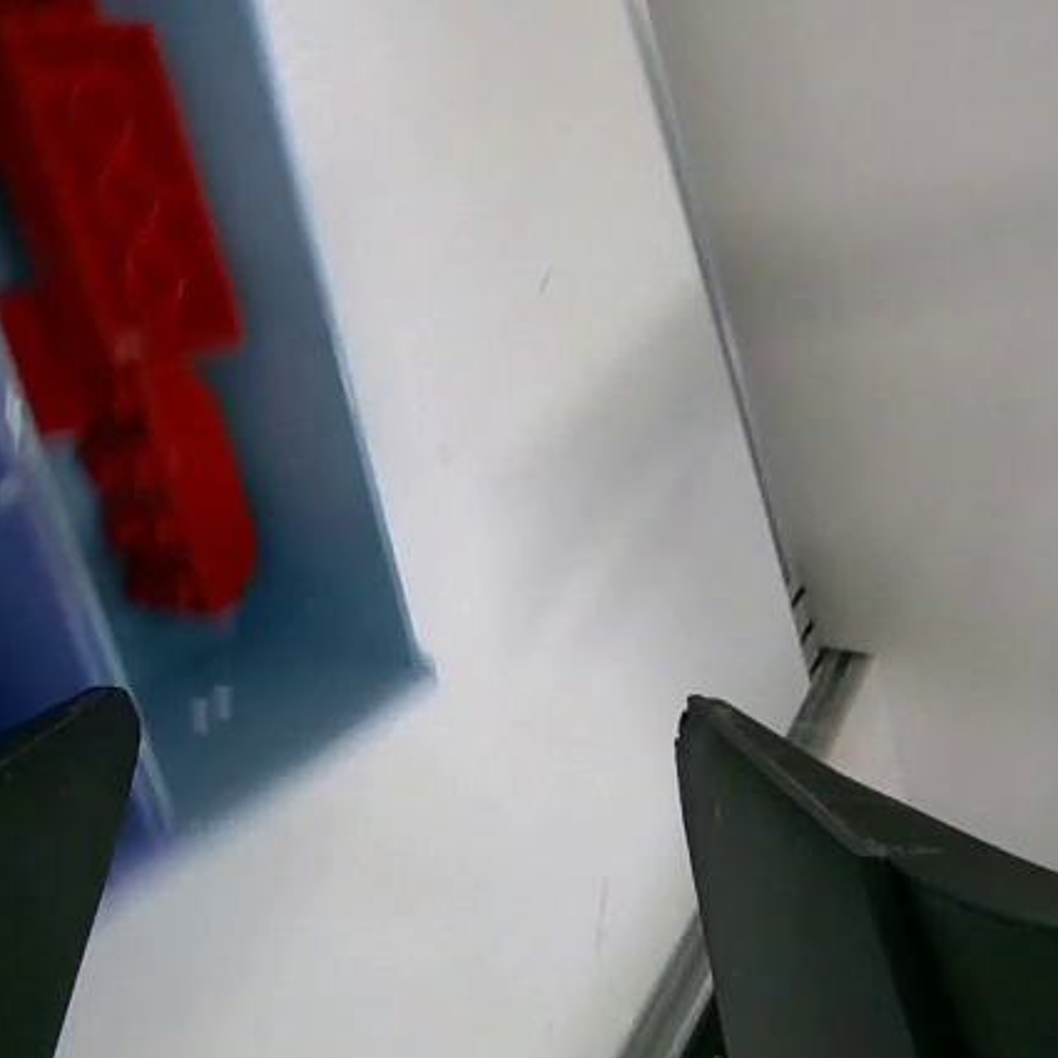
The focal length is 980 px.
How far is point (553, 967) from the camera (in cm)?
41.5
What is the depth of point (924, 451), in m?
0.517
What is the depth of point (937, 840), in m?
0.089
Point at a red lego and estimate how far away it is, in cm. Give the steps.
Location: (75, 110)
Edge pixels: (15, 211), (189, 157)
Size in pixels = sqrt((189 - 15)^2 + (211 - 157)^2) = 182 px
True size: about 3.6 cm
Depth = focal length * true size / size in pixels = 980 * 3.6 / 182 = 19.4 cm
